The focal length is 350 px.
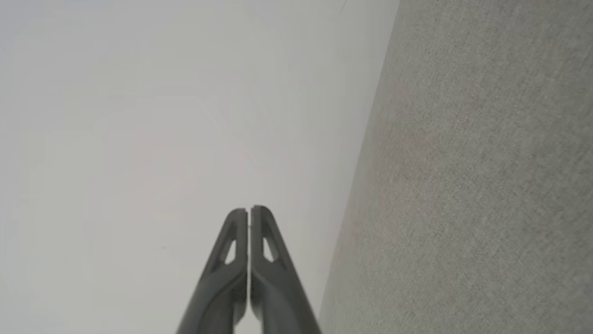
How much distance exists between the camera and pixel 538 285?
176 mm

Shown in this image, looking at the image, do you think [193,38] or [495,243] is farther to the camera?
[193,38]

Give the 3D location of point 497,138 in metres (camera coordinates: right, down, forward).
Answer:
(0.107, -0.015, 0.202)

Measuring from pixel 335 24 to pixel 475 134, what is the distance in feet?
1.223

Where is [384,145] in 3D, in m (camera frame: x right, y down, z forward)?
(0.086, -0.022, 0.360)

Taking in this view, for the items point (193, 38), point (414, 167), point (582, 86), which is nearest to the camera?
point (582, 86)

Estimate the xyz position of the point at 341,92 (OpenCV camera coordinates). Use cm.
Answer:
(7.1, -12.2, 57.3)

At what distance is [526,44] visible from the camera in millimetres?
185

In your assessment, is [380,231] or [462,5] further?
[380,231]

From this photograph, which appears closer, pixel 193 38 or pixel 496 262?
pixel 496 262

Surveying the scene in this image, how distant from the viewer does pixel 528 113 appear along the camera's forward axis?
0.182m

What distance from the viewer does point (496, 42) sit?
20.6 cm

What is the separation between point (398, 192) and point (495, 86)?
0.132 m

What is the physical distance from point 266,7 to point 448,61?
1.083ft

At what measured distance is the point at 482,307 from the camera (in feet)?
0.691

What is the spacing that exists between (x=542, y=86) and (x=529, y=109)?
0.039 feet

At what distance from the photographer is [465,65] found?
0.763 ft

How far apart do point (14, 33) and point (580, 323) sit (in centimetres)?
63.6

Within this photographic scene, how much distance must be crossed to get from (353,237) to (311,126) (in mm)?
210

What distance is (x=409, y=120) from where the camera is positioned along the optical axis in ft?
0.998

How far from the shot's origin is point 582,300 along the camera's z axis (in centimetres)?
15.6

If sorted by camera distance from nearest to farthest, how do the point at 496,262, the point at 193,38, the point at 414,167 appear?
the point at 496,262 < the point at 414,167 < the point at 193,38

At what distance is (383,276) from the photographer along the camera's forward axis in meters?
0.339
